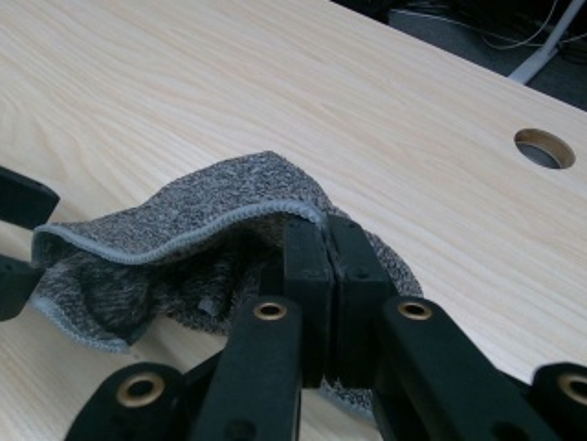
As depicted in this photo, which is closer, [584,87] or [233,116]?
[233,116]

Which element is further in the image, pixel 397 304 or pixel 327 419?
pixel 327 419

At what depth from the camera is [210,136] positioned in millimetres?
304

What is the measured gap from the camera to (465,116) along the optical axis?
1.167ft

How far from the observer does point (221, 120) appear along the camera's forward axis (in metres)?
0.317

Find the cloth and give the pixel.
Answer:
(162, 225)

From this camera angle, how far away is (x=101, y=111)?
1.016 feet

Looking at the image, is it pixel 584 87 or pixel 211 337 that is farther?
pixel 584 87

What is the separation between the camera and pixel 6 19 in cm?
37.4

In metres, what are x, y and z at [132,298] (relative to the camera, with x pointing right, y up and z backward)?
(-0.070, -0.034, -0.171)

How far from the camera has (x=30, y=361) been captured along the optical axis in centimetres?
19.4

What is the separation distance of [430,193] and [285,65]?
0.606 feet

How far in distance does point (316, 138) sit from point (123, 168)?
5.73 inches

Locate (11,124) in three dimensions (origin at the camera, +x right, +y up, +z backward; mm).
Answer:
(-211, 72, -291)

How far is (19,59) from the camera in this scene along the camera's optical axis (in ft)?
1.110

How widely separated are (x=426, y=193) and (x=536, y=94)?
7.83 inches

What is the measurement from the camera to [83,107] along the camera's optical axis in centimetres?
30.9

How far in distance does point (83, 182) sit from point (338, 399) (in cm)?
21.0
